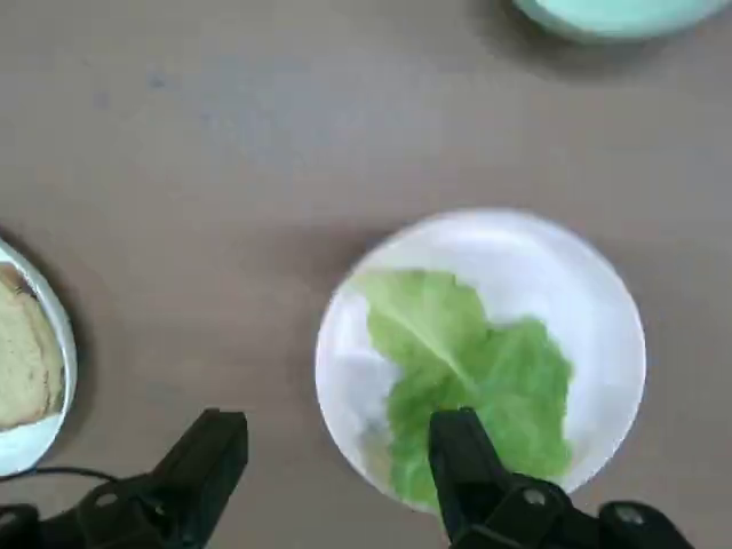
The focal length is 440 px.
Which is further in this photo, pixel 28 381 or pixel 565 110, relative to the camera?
pixel 28 381

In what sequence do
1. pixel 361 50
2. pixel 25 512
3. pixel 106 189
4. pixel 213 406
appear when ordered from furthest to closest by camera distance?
1. pixel 213 406
2. pixel 106 189
3. pixel 361 50
4. pixel 25 512

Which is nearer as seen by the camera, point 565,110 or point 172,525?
point 172,525

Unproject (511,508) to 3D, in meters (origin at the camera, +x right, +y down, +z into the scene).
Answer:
(0.028, 0.046, 0.087)

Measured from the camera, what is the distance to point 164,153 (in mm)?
252

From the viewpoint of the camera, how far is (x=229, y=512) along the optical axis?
0.990ft

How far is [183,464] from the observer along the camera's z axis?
4.10 inches

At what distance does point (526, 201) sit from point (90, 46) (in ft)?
0.84

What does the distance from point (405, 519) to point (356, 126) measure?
254mm

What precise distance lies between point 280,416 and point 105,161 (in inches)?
7.33

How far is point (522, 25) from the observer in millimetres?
228

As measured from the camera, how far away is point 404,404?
0.874 feet

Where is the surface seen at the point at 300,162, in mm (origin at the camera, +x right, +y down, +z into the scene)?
(-39, -66, 249)

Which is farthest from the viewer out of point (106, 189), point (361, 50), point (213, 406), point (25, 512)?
point (213, 406)

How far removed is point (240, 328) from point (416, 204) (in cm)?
13.1

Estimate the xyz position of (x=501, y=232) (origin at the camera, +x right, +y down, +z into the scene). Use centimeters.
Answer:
(7.1, -2.5, 23.9)

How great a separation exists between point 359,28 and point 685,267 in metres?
0.23

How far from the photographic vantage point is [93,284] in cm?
27.2

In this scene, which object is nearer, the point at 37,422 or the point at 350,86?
the point at 350,86

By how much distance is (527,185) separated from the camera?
0.804ft

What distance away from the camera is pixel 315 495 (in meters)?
0.29

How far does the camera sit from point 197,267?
26.6 centimetres

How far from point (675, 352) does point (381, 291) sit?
18.0 cm
